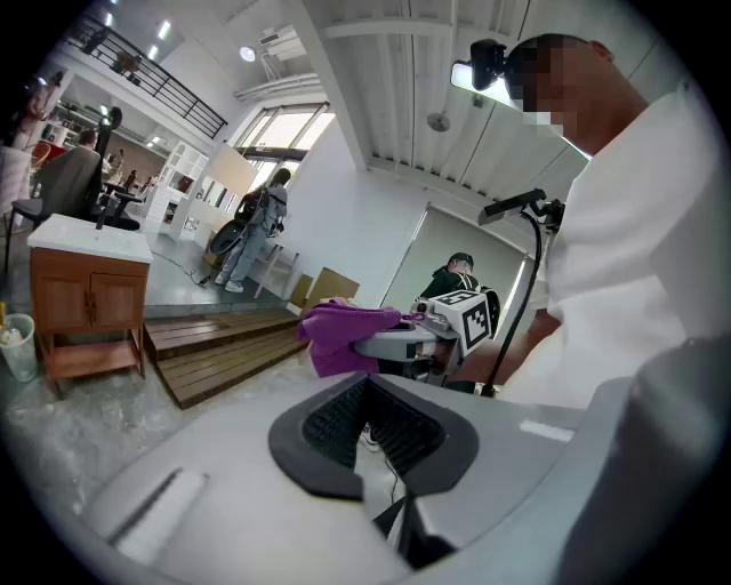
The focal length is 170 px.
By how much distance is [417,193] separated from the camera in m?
2.395

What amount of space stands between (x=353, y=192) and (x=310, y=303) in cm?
192.4

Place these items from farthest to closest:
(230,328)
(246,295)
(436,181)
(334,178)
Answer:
(334,178), (436,181), (246,295), (230,328)

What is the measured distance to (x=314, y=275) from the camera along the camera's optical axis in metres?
2.658

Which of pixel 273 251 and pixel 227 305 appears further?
pixel 273 251

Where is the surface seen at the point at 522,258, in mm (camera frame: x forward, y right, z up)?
(2196, 2532, 483)

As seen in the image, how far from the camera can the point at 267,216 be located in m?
1.789

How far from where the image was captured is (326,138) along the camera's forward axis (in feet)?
9.010

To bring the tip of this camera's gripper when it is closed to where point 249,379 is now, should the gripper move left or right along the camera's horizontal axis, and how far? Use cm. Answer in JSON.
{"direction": "left", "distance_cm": 95.3}

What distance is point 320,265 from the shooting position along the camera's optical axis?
2.648m

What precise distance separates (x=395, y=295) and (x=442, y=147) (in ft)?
6.813

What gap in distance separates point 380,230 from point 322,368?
2513mm

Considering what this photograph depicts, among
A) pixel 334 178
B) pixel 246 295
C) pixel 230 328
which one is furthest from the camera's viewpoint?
pixel 334 178

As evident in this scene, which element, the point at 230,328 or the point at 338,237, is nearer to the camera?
the point at 230,328

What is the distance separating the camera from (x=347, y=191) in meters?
2.612

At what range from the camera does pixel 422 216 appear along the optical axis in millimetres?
2393

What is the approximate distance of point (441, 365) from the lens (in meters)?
0.199

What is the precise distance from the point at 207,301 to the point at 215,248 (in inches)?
21.92

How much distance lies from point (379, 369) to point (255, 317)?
205.7 centimetres

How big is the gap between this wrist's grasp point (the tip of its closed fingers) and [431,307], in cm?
14.7

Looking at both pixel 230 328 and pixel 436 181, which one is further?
pixel 436 181

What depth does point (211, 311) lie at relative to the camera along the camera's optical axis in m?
1.339

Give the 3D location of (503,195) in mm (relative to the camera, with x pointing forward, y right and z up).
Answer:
(1858, 1920, 1301)

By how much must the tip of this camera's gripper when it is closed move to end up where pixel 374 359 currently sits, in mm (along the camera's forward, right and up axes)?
(95, 2, -35)

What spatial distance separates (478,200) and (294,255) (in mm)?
2823

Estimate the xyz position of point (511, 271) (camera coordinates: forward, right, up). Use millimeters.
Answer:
(2239, 2291, 272)

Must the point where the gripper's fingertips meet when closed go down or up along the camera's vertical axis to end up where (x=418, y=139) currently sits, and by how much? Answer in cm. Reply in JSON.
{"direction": "up", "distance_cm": 193.4}
